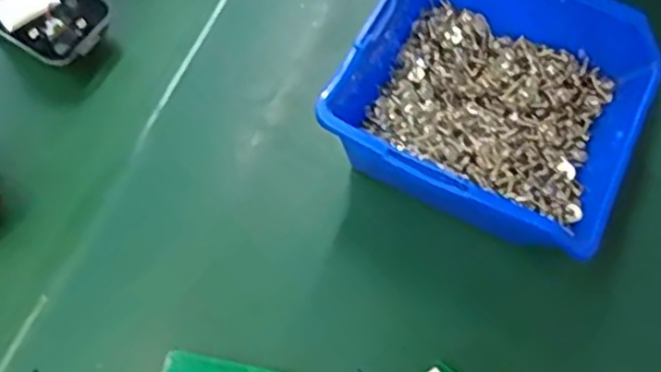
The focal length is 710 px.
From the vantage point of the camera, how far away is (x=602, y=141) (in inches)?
11.91

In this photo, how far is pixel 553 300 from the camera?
0.293 meters

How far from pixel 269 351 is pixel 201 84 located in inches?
5.49

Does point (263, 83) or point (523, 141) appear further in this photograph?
point (263, 83)

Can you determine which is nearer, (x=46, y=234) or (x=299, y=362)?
(x=299, y=362)

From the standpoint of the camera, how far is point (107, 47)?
1.205 feet

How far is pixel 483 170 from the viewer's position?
29.6 centimetres

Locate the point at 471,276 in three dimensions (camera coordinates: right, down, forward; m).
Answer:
(0.061, 0.039, 0.299)

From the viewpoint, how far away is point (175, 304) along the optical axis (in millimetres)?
312

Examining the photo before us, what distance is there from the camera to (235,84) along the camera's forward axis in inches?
14.15

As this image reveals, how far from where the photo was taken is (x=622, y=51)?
305 mm

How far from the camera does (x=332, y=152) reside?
33.6 centimetres

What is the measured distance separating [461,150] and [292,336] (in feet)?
0.350

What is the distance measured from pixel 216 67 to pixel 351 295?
13.8 cm

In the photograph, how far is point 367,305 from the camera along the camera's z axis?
0.993 ft

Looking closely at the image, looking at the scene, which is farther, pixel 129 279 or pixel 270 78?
pixel 270 78

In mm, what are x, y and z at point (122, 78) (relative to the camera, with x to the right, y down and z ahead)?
(-102, -53, 362)

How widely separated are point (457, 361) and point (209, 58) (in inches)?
7.56

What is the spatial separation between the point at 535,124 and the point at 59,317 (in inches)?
8.73

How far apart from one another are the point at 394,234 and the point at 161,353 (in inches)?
4.29

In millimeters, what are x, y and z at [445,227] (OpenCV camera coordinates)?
(51, 18, 310)
